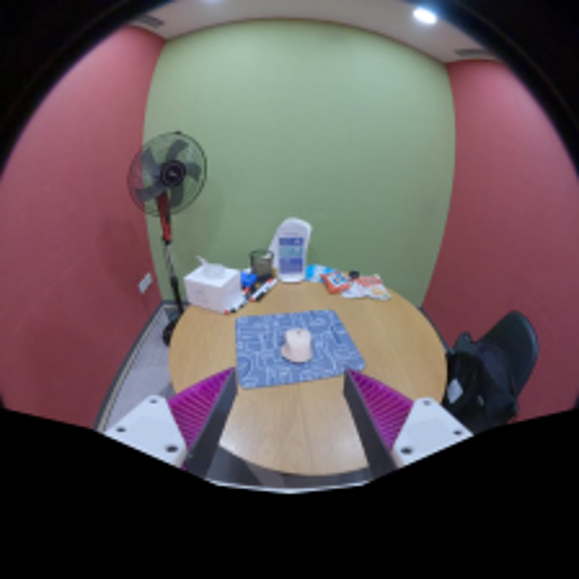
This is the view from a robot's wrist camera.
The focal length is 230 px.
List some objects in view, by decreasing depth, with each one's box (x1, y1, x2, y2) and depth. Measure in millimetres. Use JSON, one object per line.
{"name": "snack packet", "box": [305, 264, 336, 282], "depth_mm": 922}
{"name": "black pedestal fan", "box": [127, 132, 207, 344], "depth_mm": 854}
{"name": "snack packet", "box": [341, 274, 390, 300], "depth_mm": 828}
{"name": "snack packet", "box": [321, 271, 352, 295], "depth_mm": 809}
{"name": "white electronic device", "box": [269, 217, 313, 282], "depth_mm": 779}
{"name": "white tissue box", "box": [184, 266, 243, 313], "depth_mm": 638}
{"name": "blue patterned placemat", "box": [235, 310, 364, 388], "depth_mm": 577}

